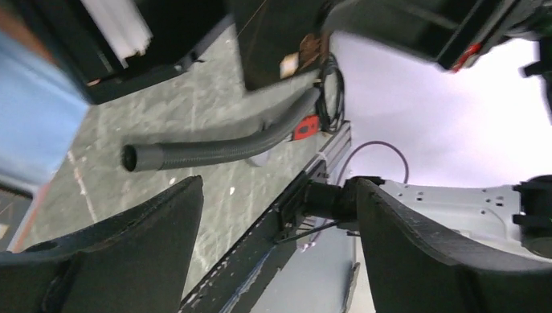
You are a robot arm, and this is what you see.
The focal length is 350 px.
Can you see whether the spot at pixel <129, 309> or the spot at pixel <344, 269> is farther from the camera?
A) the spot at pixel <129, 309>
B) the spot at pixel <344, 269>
B

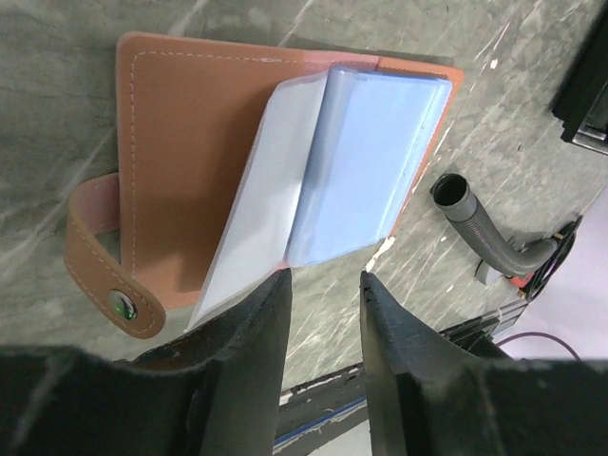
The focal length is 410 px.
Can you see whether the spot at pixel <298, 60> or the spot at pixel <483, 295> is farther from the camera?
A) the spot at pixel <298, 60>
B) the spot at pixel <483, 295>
B

